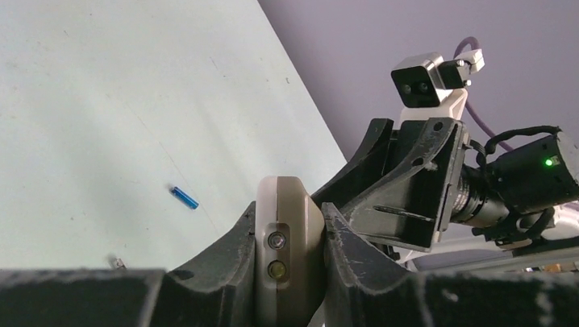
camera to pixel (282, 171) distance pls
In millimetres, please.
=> Depth: 683 mm.
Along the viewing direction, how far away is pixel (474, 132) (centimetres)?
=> About 73.5 cm.
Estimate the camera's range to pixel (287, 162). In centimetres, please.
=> 70.4 cm or so.
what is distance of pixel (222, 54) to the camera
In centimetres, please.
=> About 68.1 cm from the camera.
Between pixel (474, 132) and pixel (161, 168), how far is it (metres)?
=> 0.632 m
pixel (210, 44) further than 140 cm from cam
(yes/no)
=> No
